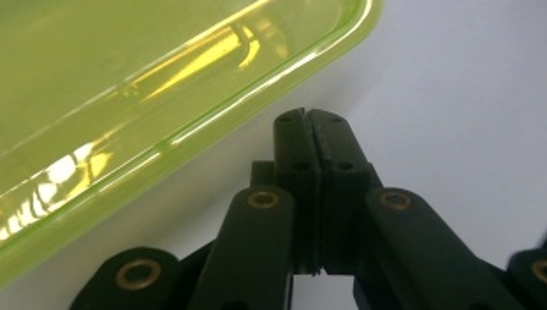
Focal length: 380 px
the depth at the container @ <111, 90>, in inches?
5.7
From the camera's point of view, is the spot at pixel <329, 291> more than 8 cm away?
Yes
